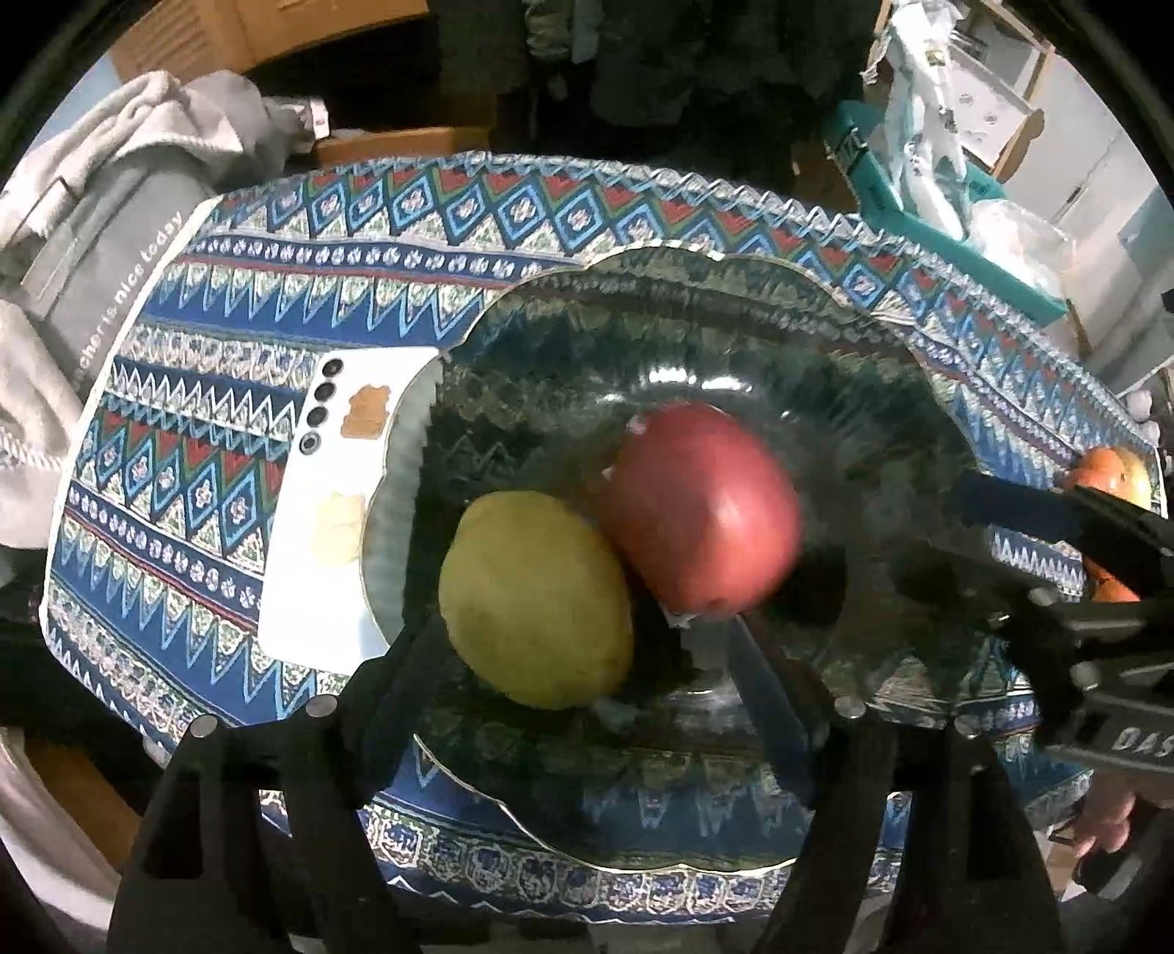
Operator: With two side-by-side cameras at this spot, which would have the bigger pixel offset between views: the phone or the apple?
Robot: The apple.
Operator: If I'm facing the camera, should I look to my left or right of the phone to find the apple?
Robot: Left.
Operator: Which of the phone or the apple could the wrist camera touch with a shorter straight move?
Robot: The apple.
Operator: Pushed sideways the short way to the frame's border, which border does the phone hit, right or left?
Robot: Left.
